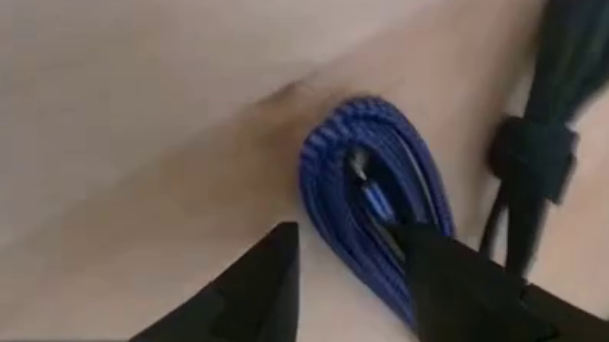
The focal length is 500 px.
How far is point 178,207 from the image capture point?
0.102 m

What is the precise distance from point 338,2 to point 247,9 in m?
0.019

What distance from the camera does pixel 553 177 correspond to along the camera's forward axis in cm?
12.6

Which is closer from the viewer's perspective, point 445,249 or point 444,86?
point 445,249

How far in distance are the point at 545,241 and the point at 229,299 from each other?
0.128 metres

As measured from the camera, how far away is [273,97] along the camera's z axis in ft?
0.336

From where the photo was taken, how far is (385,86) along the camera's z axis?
0.371ft

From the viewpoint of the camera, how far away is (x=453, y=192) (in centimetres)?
13.4

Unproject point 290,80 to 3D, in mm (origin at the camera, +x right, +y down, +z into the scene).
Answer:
(-3, -19, 103)

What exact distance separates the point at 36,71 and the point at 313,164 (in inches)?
2.13

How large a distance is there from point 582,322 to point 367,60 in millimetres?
67

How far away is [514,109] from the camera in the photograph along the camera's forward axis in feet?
0.438

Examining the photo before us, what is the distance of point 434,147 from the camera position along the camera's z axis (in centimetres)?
12.6

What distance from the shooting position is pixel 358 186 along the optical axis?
10.9 cm

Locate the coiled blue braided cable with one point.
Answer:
(371, 194)

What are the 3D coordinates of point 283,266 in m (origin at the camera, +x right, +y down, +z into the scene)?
(-0.004, 0.016, 0.083)

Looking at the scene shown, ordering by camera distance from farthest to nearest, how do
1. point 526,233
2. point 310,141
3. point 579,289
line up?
point 579,289
point 526,233
point 310,141

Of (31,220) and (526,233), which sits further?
(526,233)
